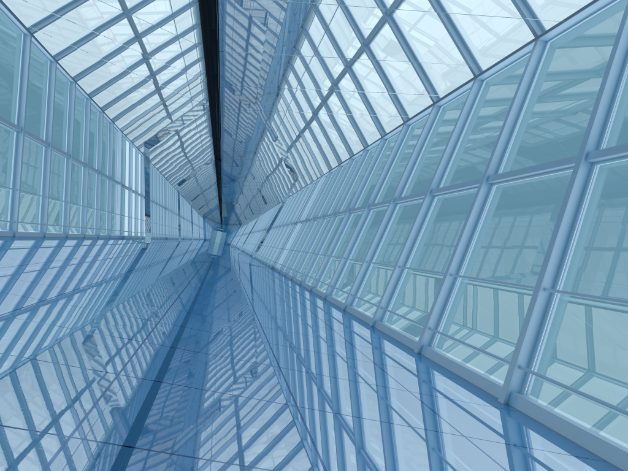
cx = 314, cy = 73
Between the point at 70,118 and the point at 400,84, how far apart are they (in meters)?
10.8

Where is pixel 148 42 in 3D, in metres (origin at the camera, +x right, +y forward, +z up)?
(-2.92, 9.16, 0.56)

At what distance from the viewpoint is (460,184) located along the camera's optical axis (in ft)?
25.3

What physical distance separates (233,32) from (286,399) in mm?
5214

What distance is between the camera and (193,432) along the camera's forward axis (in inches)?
88.1

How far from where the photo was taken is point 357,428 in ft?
9.10

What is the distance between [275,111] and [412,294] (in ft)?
57.9

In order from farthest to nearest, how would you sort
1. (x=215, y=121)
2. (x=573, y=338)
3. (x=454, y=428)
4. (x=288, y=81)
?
(x=573, y=338), (x=215, y=121), (x=288, y=81), (x=454, y=428)

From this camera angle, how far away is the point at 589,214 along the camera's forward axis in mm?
39881

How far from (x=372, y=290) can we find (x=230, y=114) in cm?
1445

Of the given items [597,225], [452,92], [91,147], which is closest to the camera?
[452,92]

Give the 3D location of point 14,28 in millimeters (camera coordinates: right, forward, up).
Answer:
(-20105, 34846, 3032)

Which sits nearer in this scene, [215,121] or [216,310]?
[216,310]

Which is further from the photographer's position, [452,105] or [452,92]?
[452,105]

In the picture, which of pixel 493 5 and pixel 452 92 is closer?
pixel 493 5

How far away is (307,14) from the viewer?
6.90m

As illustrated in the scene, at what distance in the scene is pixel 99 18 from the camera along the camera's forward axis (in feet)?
29.7

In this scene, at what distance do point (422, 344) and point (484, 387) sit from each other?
1585 millimetres

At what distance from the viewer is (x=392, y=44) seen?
314 inches

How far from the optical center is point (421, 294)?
85.9 ft

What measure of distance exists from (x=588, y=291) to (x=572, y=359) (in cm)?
481

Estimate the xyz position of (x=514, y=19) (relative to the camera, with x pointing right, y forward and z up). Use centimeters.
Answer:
(273, 705, 74)

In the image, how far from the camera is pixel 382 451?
250 centimetres
